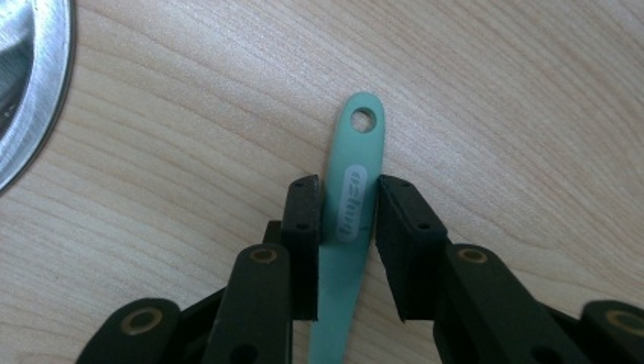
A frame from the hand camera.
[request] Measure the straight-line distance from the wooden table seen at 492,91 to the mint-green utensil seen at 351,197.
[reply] about 6.1 cm
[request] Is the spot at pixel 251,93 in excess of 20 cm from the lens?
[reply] no
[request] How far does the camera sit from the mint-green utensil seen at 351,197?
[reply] about 9.1 cm
